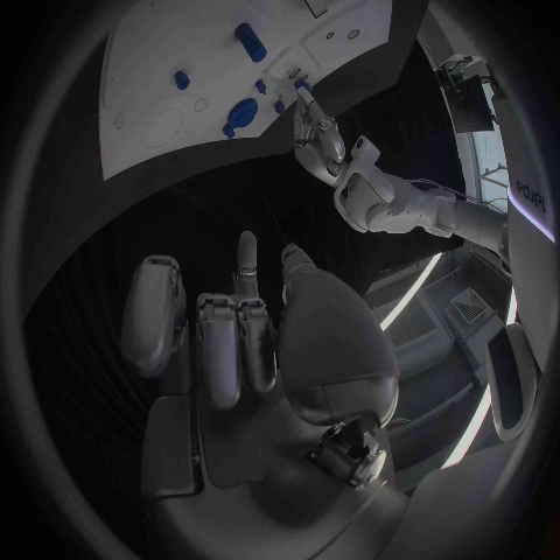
Input: Tell me whether the spot at pixel (231,113) is closer to the camera than the spot at pixel (265,104).
Output: Yep
Input: What's the distance to the spot at pixel (288,132) from the camera position (cm)? Reply in plain English.
Output: The depth is 47.3 centimeters.
Input: please estimate depth for the spot at pixel (243,110)
Report lengths in cm. Reply in plain English.
Output: I'd estimate 21.1 centimeters.
Input: Guess how far the spot at pixel (173,153) is from the lens. Report lengths in cm. Reply in plain English.
Output: The spot at pixel (173,153) sits about 21.0 centimeters away.
Input: Compute the depth of the spot at pixel (258,139) in camera coordinates. Report lengths in cm. Reply in plain English.
Output: 39.5 centimeters.
